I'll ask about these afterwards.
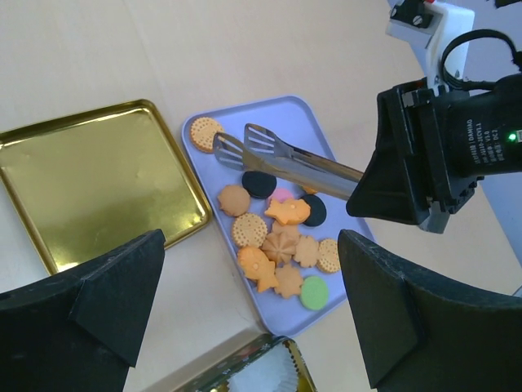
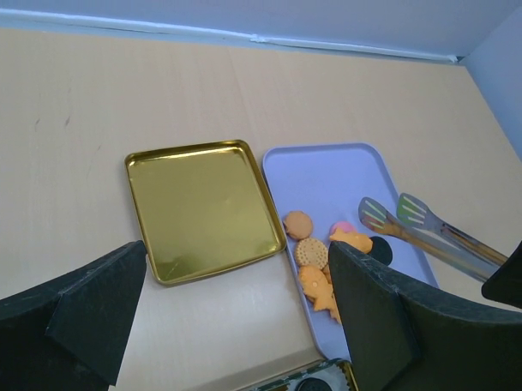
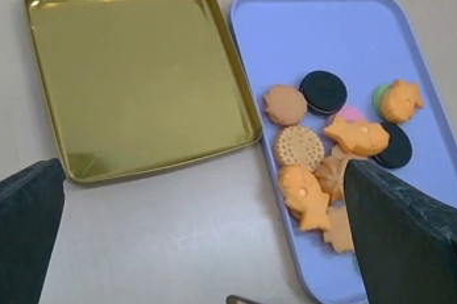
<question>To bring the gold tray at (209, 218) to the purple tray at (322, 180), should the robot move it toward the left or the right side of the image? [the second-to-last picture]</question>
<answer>Right</answer>
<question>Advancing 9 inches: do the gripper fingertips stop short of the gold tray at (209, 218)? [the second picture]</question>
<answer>No</answer>
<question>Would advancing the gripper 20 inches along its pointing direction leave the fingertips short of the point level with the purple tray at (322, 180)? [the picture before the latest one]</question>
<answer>No</answer>
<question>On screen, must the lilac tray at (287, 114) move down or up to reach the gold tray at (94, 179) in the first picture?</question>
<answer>Down</answer>
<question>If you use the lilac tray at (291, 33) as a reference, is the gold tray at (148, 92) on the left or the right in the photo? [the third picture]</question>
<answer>Left</answer>
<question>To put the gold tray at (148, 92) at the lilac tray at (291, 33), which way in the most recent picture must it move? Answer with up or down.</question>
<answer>Up</answer>
